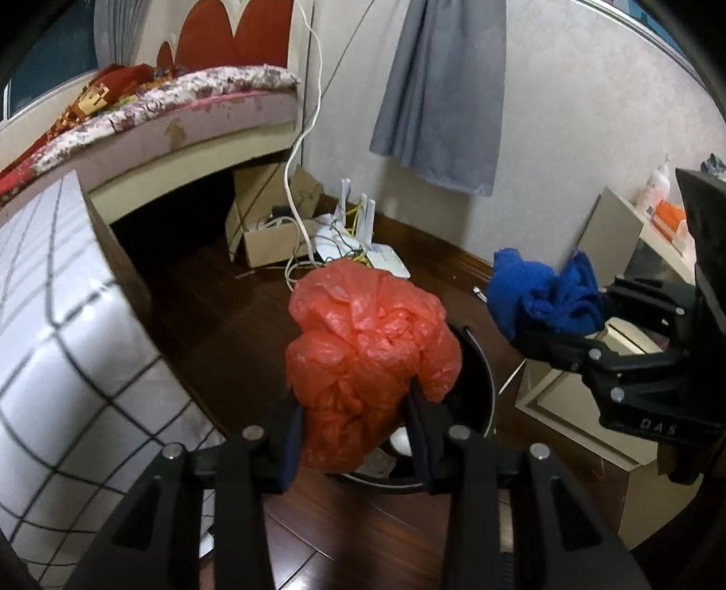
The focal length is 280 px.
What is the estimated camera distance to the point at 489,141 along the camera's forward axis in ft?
1.39

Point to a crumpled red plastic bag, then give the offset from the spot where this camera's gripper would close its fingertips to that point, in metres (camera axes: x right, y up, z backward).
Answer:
(370, 358), offset (0.006, 0.017, 0.032)

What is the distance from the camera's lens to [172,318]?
1.963 ft

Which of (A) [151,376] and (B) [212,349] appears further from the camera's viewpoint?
(B) [212,349]

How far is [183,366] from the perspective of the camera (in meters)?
0.52

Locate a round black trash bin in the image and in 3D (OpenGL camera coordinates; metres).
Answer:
[480,395], at (0.150, -0.101, -0.295)

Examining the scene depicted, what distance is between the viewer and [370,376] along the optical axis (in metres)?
0.10

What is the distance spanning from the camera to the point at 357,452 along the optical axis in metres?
0.09

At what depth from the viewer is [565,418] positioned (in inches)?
16.68

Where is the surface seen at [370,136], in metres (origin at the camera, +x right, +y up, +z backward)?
(0.052, 0.521, -0.722)

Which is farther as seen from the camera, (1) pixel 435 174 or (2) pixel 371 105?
(2) pixel 371 105

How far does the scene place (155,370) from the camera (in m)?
0.09

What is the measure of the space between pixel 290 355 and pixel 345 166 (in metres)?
0.88

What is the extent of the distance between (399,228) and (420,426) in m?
0.84

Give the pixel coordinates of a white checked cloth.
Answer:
(49, 327)

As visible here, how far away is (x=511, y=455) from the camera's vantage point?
0.07 m

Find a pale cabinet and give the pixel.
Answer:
(630, 236)

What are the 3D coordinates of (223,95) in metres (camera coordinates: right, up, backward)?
(-0.345, 0.569, -0.516)

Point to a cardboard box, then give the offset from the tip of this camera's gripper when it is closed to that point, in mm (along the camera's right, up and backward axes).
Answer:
[278,231], offset (-200, 245, -576)

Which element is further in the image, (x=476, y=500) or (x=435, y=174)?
(x=435, y=174)

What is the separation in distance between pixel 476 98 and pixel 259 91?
59.1 cm

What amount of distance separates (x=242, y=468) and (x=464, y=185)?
57.5 centimetres
